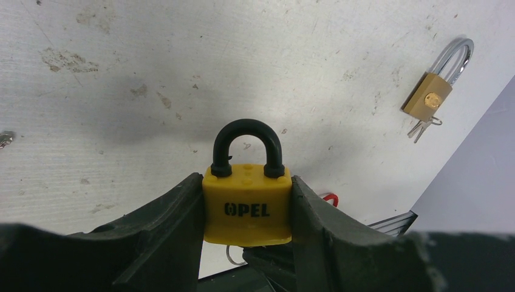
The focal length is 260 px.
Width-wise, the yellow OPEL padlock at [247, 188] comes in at 4.2 cm.
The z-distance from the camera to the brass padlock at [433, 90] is 30.4 cm.
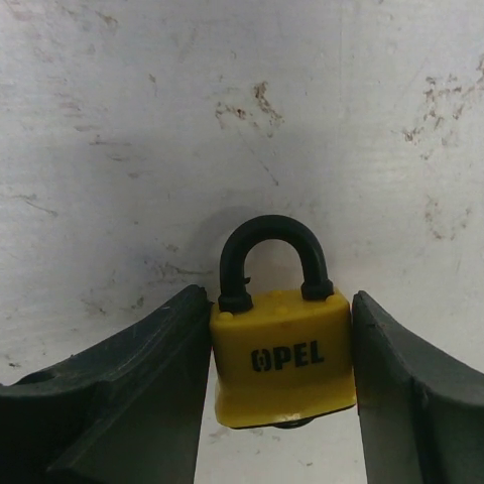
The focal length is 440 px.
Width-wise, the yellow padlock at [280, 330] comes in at 4.1 cm.
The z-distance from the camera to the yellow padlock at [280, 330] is 12.7 cm.
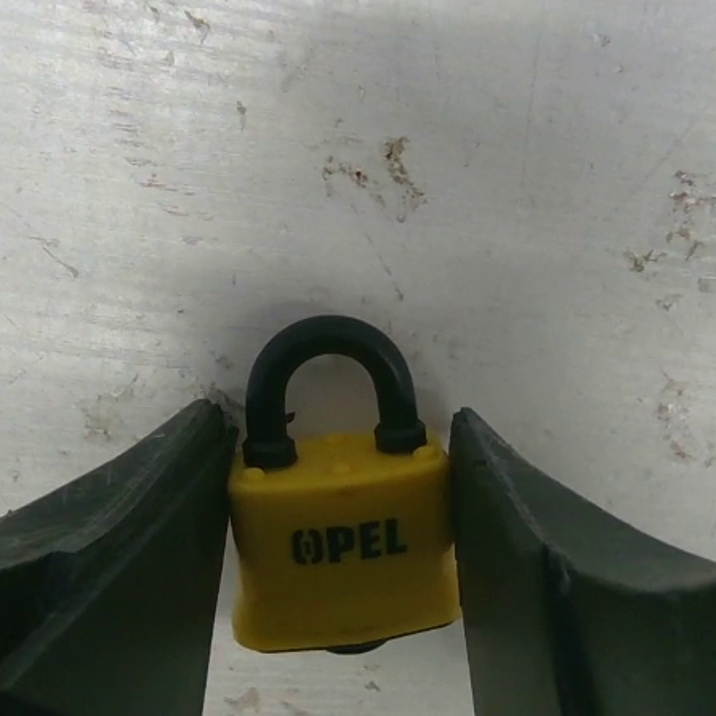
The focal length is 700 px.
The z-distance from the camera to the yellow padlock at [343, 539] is 12.7 cm.
